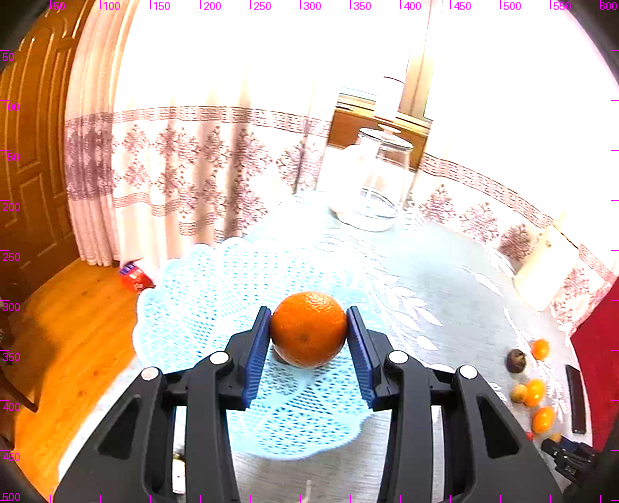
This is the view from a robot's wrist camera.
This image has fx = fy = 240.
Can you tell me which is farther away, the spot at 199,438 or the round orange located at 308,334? round orange located at 308,334
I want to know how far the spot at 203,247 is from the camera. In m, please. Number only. 0.221
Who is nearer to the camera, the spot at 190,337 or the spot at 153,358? spot at 153,358
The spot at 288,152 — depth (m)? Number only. 0.607
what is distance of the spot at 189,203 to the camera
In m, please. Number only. 0.722
